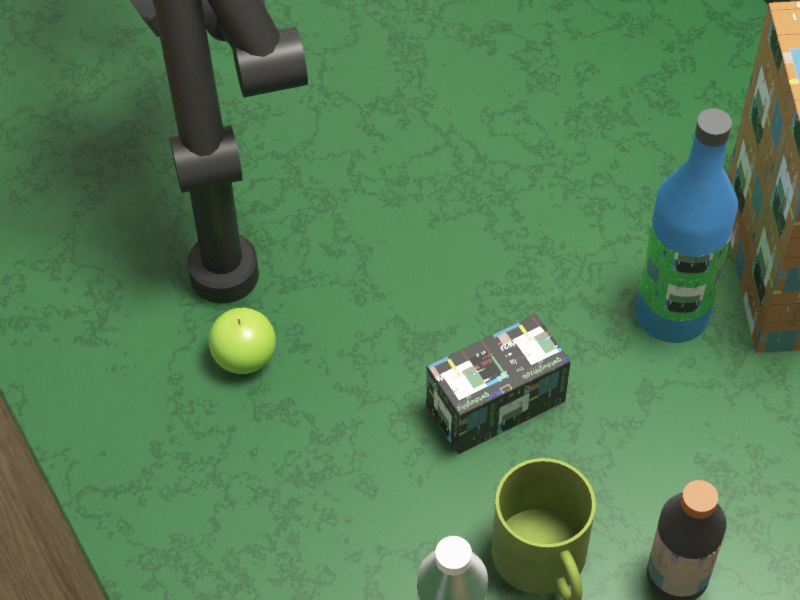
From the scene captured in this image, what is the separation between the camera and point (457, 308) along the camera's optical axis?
1772mm

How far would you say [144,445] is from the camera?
5.523ft

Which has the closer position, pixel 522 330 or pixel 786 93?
pixel 786 93

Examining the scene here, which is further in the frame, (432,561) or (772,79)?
(772,79)

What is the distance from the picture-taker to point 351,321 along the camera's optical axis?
1764mm

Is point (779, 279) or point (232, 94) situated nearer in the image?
point (779, 279)

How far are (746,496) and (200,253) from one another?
0.59m

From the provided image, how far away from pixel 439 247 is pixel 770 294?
14.00 inches

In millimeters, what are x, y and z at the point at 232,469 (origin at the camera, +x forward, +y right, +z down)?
(1668, -162, 164)

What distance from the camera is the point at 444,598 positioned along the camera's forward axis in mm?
1453

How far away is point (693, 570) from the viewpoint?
152.8 cm

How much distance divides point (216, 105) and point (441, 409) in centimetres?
36.1

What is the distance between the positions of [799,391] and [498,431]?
30.5 cm

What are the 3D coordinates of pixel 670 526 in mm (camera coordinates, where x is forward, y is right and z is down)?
(1499, 236, 197)

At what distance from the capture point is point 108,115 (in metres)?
1.92

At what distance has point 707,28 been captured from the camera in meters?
1.99

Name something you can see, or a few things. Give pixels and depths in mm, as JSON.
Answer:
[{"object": "bottle", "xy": [686, 543], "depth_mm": 1494}]

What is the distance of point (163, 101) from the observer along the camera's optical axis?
1.93 meters
